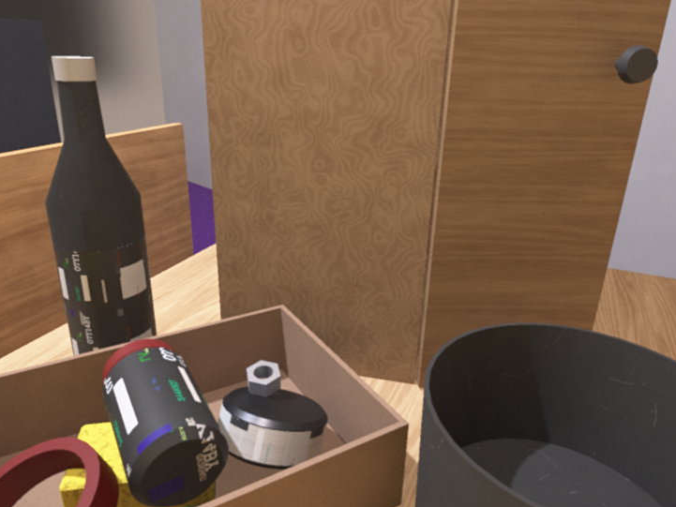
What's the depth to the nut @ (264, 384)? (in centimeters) 41.3
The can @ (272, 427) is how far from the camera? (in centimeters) 37.1
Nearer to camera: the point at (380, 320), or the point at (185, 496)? point at (185, 496)
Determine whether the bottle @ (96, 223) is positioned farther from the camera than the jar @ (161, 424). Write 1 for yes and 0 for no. 1
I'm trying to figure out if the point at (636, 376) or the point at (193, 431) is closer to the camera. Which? point at (193, 431)
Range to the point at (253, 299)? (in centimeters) 52.9
